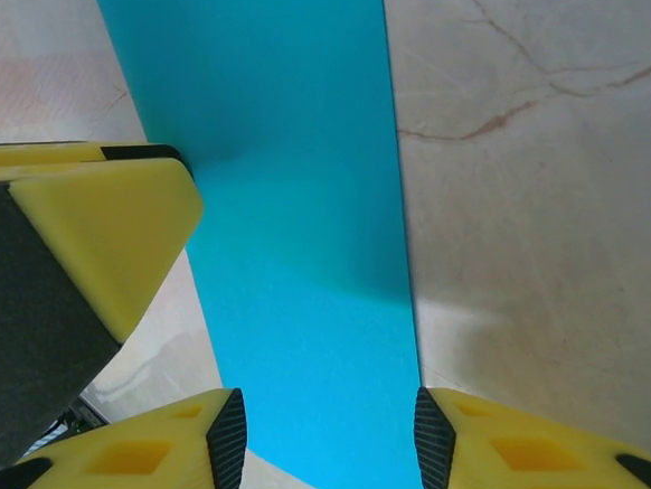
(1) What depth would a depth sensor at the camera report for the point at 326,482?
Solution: 6.3 inches
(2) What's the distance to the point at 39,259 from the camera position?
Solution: 3.1 inches
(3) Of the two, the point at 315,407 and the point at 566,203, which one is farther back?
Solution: the point at 315,407
